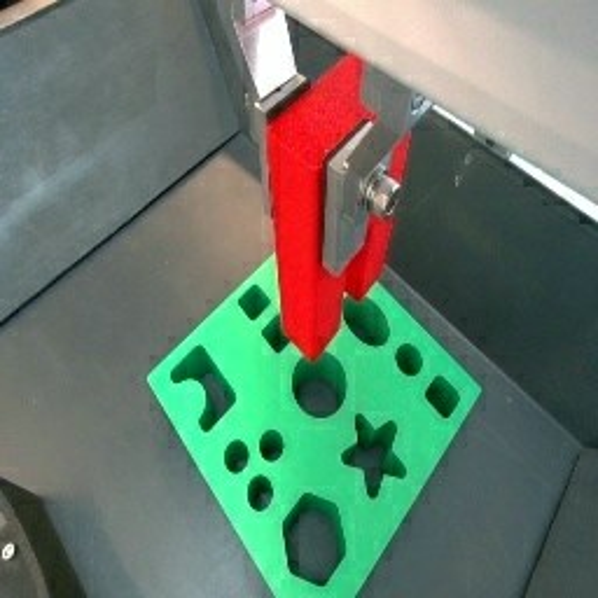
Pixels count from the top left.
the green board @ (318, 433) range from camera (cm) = 32.9
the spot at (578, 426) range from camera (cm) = 36.9
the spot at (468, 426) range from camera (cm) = 38.3
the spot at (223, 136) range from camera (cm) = 55.7
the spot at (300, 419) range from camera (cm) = 33.4
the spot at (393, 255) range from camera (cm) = 45.3
